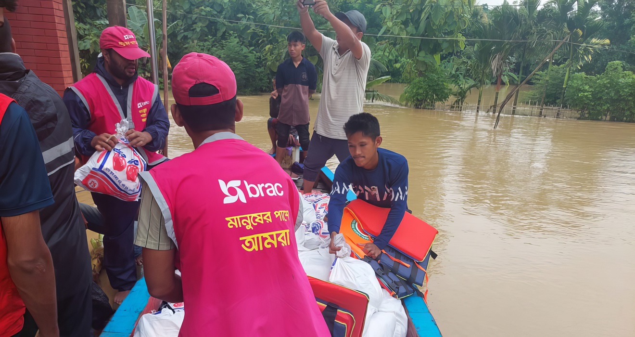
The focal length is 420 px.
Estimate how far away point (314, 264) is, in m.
2.705
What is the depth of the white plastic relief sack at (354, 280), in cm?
241.4
